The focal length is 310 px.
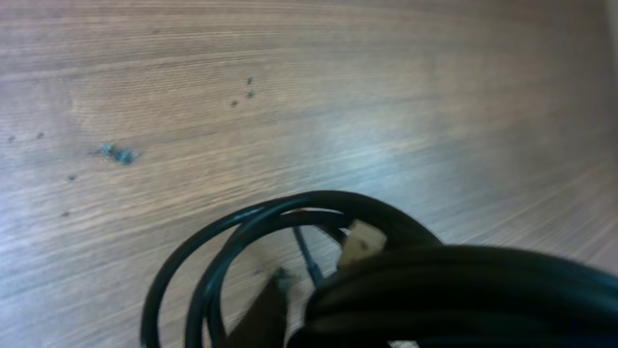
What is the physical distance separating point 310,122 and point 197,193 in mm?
111

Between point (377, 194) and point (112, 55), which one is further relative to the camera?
point (377, 194)

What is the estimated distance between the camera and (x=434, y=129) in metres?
0.349

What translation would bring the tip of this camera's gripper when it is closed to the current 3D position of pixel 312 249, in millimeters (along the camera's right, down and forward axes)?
(3, 30, 170)

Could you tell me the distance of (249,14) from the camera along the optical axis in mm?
250

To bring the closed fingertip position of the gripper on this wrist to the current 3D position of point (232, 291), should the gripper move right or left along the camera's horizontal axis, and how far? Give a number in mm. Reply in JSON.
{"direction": "left", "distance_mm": 56}

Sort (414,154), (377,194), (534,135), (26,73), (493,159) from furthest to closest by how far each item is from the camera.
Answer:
(534,135)
(493,159)
(414,154)
(377,194)
(26,73)

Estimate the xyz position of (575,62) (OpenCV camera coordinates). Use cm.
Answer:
(46.1, -19.5, 53.7)

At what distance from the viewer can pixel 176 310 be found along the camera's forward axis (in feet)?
0.692

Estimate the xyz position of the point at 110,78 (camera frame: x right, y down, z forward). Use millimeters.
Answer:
(-128, -62, 200)

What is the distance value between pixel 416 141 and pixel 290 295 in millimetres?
203

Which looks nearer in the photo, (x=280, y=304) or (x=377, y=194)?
(x=280, y=304)

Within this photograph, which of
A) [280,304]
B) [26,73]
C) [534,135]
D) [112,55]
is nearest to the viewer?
[280,304]

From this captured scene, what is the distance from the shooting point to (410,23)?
341 mm

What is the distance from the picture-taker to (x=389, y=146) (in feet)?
1.032

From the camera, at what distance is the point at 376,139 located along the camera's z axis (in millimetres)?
306

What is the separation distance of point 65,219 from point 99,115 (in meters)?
0.067

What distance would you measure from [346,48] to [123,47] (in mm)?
185

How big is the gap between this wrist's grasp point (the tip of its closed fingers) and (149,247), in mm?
153

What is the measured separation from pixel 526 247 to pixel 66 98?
1.744ft

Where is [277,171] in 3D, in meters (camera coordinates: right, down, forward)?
(-0.026, -0.003, 0.254)

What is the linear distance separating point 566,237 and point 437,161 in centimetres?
31.5

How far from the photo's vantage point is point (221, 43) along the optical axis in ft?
0.778

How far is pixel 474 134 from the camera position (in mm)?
385

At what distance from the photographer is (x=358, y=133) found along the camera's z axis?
11.66 inches

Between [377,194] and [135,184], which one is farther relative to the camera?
[377,194]

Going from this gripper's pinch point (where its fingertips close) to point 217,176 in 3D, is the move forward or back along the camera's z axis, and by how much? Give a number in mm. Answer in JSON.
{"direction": "forward", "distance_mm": 135}
